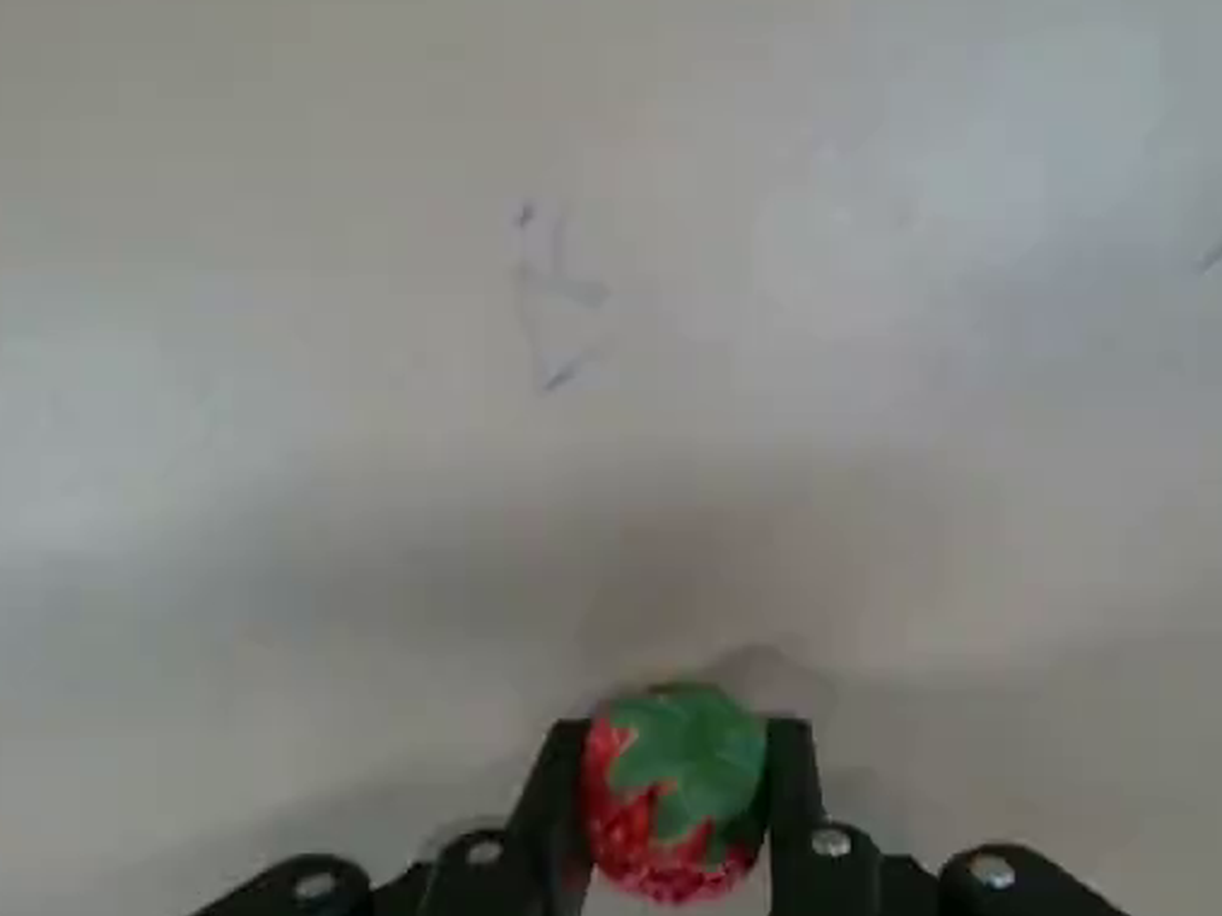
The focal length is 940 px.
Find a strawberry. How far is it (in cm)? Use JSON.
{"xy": [673, 753], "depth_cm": 13.0}
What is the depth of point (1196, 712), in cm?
16.6
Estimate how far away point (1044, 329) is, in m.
0.163
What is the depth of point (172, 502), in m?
0.164
